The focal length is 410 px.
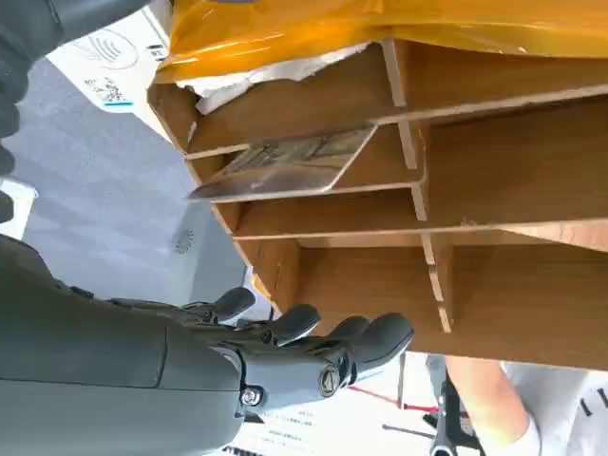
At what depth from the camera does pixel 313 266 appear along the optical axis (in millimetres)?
275

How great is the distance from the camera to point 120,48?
205mm

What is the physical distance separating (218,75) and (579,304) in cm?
20.0

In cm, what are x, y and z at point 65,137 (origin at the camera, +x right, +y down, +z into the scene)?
(-114.5, -43.5, 191.2)

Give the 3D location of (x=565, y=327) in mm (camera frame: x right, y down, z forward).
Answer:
(127, 48, 203)

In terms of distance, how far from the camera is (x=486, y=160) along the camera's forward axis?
174mm

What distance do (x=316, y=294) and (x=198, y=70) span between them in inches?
6.09

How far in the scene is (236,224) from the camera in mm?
221

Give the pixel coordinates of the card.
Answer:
[292,164]

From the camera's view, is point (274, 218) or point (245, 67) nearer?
point (245, 67)

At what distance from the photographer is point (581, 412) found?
0.76 meters

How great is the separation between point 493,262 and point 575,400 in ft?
2.37

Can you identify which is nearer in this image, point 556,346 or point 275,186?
point 275,186

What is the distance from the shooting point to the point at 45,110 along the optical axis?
5.707 feet

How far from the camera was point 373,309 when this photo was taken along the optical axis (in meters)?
0.25

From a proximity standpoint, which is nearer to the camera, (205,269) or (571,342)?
(571,342)

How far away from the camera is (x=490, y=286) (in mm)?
225

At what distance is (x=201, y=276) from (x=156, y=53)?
1.16 metres
